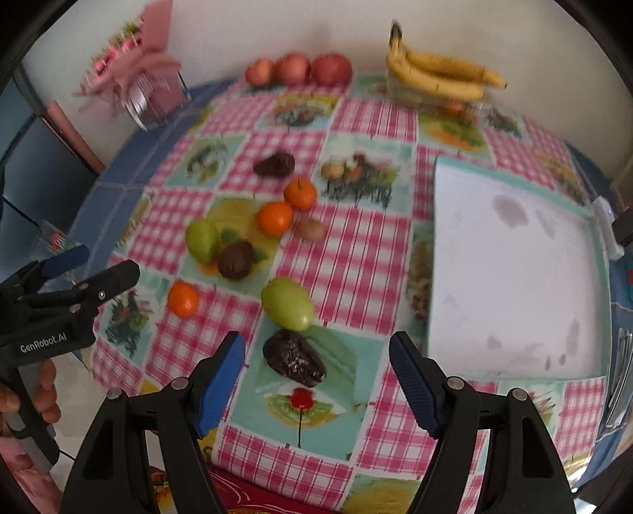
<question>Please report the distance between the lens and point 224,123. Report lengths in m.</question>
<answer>0.359</answer>
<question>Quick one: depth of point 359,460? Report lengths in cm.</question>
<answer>16.2</answer>
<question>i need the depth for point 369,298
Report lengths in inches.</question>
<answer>8.7</answer>
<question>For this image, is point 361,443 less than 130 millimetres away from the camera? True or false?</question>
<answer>false</answer>
